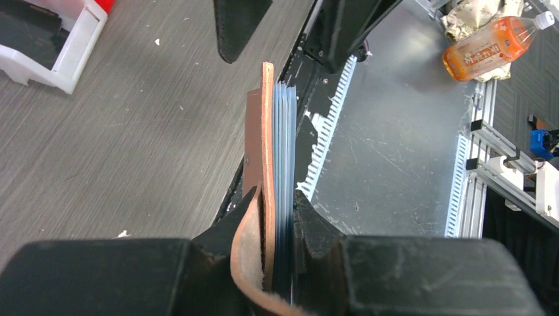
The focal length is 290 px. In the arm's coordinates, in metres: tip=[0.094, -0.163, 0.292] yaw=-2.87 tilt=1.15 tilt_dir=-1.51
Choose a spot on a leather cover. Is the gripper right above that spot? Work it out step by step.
Leather cover: pixel (239, 13)
Going straight down, the gripper lands at: (191, 215)
Gap right in the picture ≈ -0.016 m, ignoring height (the point only appears right of the landing spot because of the viewpoint)
Gap up in the picture ≈ 0.126 m
Picture right, in the arm's axes = (cos(yaw), sin(yaw)) = (cos(-2.87), sin(-2.87)) = (-0.963, -0.268)
Picture up, in the arm's axes = (-sin(yaw), cos(yaw)) = (0.268, -0.963)
Move = gap right * picture right + gap up * picture up = -0.016 * (-0.963, -0.268) + 0.126 * (0.268, -0.963) = (0.049, -0.117) m
Goal = tip + move = (0.094, -0.163) + (0.049, -0.117) = (0.143, -0.280) m
Distance to move = sqrt(0.049^2 + (-0.117)^2) = 0.127 m
Lined up (within 0.02 m)? 0.127 >= 0.02, so no
